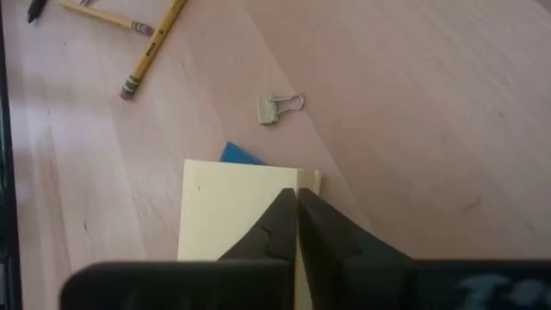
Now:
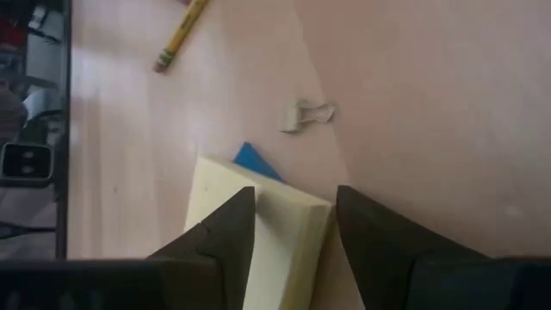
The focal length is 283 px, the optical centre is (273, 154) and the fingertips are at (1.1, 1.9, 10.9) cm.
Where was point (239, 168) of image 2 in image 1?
[228, 163]
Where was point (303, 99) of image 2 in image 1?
[276, 94]
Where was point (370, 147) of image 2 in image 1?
[340, 121]
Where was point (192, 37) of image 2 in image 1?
[158, 62]
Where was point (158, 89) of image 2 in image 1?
[127, 115]
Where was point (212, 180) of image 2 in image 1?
[204, 178]
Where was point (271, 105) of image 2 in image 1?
[247, 105]
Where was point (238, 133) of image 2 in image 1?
[219, 137]
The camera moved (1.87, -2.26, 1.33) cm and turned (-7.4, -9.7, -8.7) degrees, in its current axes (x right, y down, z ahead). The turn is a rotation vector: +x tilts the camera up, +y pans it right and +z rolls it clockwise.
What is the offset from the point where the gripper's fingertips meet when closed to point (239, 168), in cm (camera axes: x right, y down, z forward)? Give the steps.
In image 1: (228, 163)
Lens distortion: small
With the camera's turn undone = (228, 163) rotated by (7.4, 9.7, 8.7) degrees = (278, 123)
Disparity in y = 123 - 168 = -45 px
Pixels from centre = 123 - 154 = -31 px
Depth = (focal length * move down - pixels from centre * move ahead) / disparity = (283 * (-2.26) - (-31) * 1.33) / (-45) = (-639.58 - (-41.23)) / (-45) = -598.35 / (-45) = 13.3 cm
Right of the camera = (x - centre x) * depth / focal length = (239 - 273) * 13.3 / 283 = -1.6 cm
Down from the camera = (y - centre y) * depth / focal length = (168 - 154) * 13.3 / 283 = 0.7 cm
From the fingertips = (right, down, depth) - fingertips = (-1.6, 0.7, 13.3) - (1.1, 1.9, 10.9) = (-2.7, -1.2, 2.4) cm
Would the fingertips close on that exact spot? no
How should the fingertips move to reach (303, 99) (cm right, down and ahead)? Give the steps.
In image 1: (276, 94)
Lens distortion: small
With the camera's turn undone = (276, 94) rotated by (7.4, 9.7, 8.7) degrees = (338, 58)
Disparity in y = 58 - 99 = -41 px
Pixels from centre = 58 - 154 = -96 px
Depth = (focal length * move down - pixels from centre * move ahead) / disparity = (283 * (-2.26) - (-96) * 1.33) / (-41) = (-639.58 - (-127.68)) / (-41) = -511.9 / (-41) = 12.5 cm
Right of the camera = (x - centre x) * depth / focal length = (303 - 273) * 12.5 / 283 = 1.3 cm
Down from the camera = (y - centre y) * depth / focal length = (99 - 154) * 12.5 / 283 = -2.4 cm
From the fingertips = (right, down, depth) - fingertips = (1.3, -2.4, 12.5) - (1.1, 1.9, 10.9) = (0.2, -4.3, 1.6) cm
Would the fingertips close on that exact spot? no
